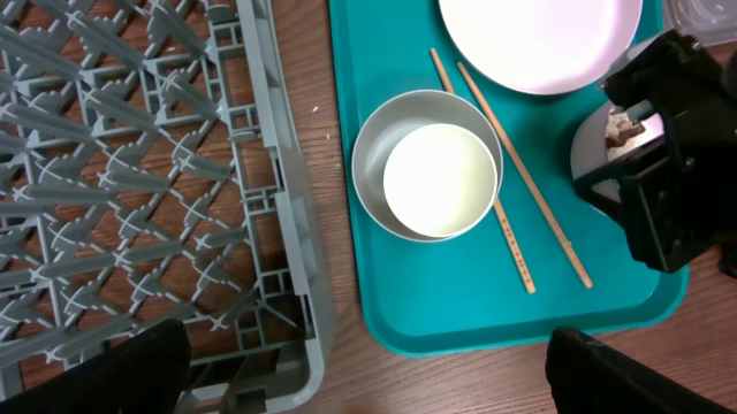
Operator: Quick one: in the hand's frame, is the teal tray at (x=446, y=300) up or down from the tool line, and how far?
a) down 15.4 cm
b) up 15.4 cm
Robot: a
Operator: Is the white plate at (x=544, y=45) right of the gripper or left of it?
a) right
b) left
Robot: a
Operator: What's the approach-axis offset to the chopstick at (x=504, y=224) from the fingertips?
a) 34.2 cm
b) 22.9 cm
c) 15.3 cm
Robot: b
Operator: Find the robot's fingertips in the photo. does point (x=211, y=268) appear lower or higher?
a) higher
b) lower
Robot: a
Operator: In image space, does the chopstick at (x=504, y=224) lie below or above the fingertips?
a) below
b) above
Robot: b
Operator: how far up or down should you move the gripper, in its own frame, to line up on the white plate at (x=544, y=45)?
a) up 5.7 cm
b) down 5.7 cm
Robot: a
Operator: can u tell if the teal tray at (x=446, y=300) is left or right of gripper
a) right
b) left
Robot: a
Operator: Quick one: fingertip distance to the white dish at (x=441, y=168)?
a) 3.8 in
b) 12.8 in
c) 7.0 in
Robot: c
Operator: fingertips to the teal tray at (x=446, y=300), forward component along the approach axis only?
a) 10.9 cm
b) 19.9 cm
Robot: b
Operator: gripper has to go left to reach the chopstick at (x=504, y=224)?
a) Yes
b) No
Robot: b
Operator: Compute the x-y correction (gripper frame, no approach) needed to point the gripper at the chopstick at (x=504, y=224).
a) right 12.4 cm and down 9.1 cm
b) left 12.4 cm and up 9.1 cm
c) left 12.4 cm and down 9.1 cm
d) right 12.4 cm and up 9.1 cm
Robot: a
